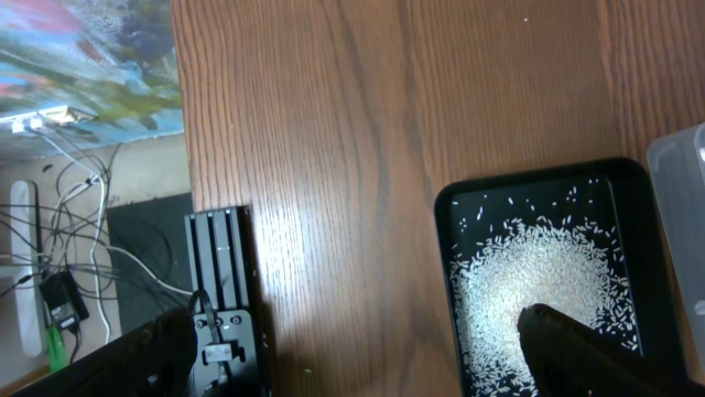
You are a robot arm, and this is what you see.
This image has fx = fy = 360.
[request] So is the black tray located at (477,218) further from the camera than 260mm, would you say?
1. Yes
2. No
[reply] 1. Yes
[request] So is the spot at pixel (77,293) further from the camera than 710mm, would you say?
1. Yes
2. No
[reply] 1. Yes
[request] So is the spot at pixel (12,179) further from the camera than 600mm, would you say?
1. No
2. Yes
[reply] 2. Yes
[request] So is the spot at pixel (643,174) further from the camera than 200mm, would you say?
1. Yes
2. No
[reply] 1. Yes
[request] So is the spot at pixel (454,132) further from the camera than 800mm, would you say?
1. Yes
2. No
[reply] 2. No
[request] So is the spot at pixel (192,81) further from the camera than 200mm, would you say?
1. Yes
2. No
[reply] 1. Yes
